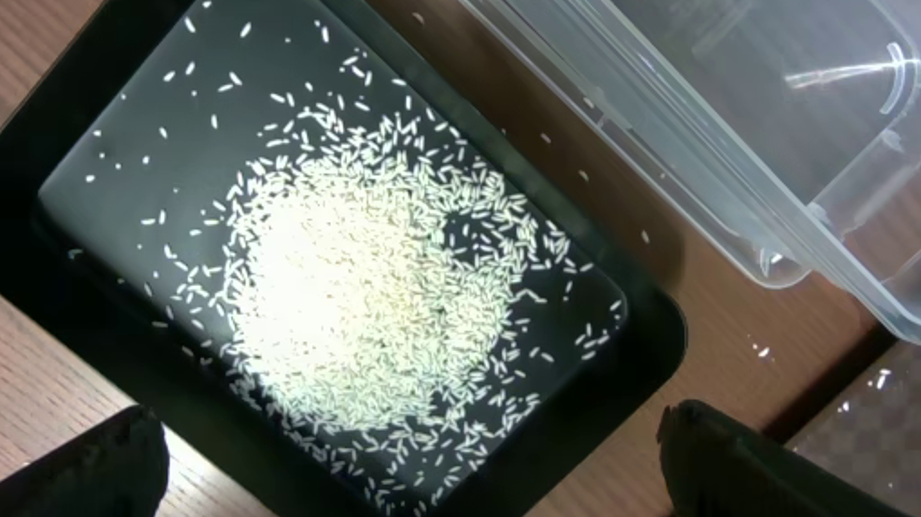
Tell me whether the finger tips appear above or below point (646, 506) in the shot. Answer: above
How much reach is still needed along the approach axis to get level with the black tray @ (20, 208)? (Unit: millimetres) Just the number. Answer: 170
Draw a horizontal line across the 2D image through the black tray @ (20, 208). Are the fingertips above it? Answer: no
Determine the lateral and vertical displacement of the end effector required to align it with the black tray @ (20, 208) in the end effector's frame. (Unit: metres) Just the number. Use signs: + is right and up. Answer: -0.176, -0.037
